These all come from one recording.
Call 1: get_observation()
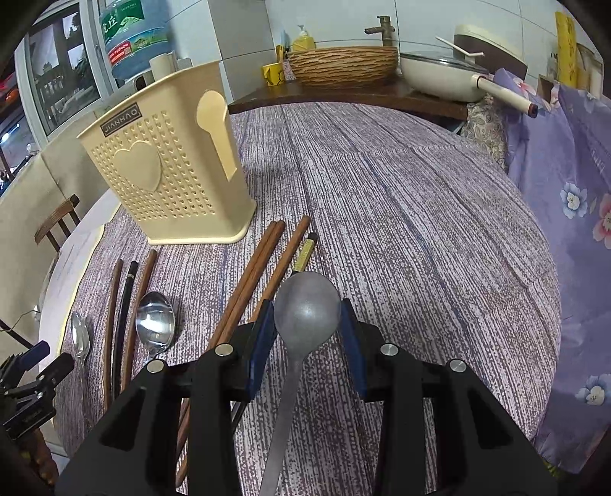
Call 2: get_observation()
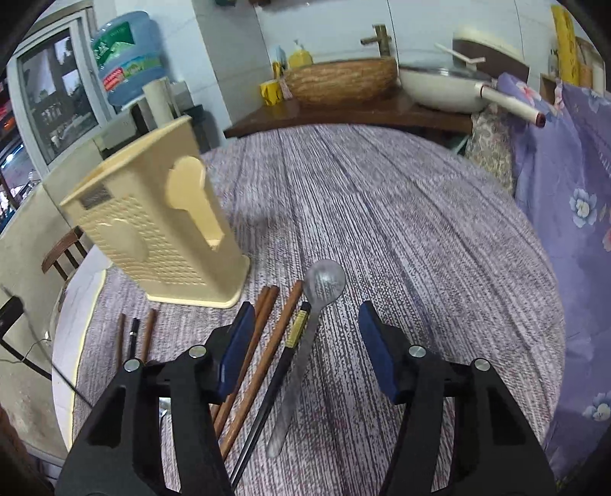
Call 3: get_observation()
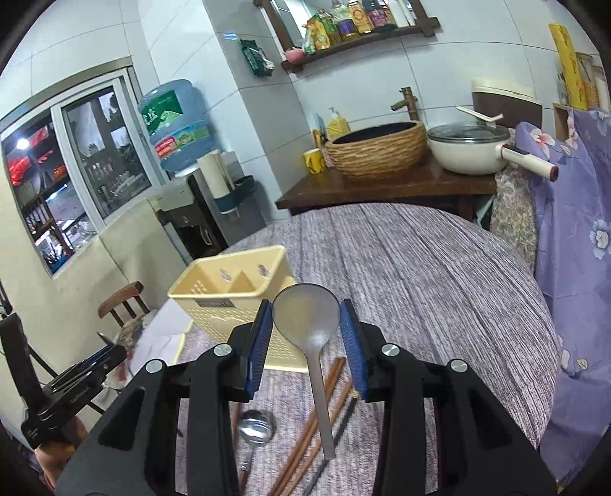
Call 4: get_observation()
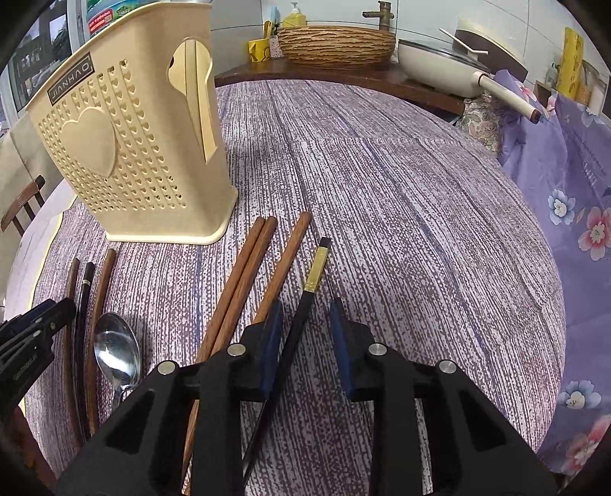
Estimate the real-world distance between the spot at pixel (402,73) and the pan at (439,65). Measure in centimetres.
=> Approximately 21.9 cm.
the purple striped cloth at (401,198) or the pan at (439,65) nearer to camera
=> The purple striped cloth is in front.
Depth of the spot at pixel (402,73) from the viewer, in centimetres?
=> Maybe 55.3 cm.
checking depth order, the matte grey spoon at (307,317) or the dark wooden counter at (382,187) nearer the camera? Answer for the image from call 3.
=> The matte grey spoon is closer.
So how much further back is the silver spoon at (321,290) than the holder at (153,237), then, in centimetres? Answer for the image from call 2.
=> Roughly 5.8 cm farther from the camera.
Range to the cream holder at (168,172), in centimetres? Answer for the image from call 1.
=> Around 15.3 cm.
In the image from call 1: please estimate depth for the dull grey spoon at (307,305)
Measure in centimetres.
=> Around 11.7 cm.
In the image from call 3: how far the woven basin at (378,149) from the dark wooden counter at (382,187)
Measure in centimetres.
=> About 11.8 cm, straight-line.
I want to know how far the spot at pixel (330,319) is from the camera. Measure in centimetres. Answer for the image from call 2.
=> Its depth is about 17.6 cm.
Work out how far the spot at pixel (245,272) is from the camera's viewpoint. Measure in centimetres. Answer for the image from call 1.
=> 17.8 cm or so.
